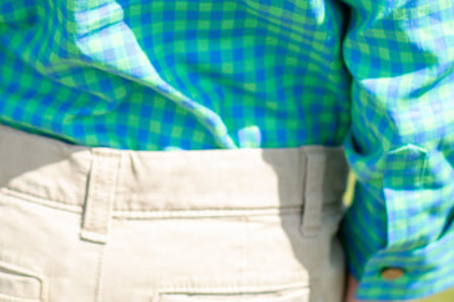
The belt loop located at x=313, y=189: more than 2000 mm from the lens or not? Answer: Nope.
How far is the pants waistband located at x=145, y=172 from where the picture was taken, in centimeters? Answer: 89.5 cm.
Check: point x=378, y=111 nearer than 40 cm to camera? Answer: Nope.
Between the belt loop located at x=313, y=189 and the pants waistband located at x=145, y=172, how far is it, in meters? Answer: 0.101 m.
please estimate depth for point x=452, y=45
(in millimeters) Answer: 876 mm.
